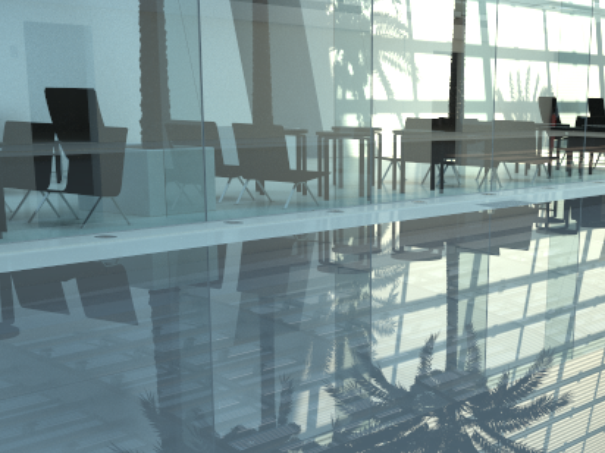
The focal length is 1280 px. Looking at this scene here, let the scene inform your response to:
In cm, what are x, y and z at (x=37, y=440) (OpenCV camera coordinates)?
(-105, 85, 520)

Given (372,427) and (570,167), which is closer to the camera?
(372,427)

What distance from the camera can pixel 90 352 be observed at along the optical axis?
6942 mm

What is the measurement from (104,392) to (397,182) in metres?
9.97

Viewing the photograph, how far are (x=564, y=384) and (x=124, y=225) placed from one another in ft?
21.9

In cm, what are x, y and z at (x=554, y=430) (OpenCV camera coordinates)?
(106, 84, 534)

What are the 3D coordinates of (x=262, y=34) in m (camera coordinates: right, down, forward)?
(-0.36, -1.84, 13.61)

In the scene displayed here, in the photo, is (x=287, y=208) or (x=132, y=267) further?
(x=287, y=208)

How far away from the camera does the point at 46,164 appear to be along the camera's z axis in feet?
37.6

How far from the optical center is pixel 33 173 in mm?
11344

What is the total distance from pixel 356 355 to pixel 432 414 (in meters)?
1.32

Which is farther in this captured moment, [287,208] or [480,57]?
[480,57]

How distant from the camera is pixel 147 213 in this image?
12.4m

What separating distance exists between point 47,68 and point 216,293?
11.0 ft

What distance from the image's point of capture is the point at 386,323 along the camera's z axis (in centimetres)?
787

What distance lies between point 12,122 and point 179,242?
1.64 m

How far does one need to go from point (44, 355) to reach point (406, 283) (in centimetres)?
337

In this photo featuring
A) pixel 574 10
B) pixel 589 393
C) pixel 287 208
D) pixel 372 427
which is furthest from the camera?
pixel 574 10

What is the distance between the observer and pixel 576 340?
7.35 meters

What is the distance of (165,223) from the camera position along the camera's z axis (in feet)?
41.4

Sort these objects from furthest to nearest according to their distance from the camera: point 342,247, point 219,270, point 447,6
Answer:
point 447,6
point 342,247
point 219,270

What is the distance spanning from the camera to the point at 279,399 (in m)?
5.90

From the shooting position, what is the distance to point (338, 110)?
48.2 feet
